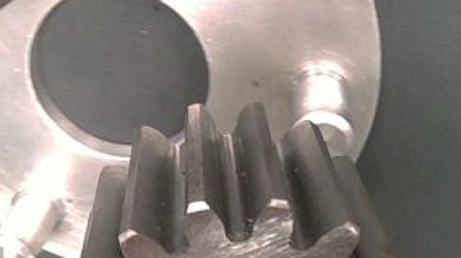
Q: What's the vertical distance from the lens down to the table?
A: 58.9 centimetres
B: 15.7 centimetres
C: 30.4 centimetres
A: B
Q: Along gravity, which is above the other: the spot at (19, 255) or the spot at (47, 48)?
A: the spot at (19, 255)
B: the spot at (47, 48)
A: A
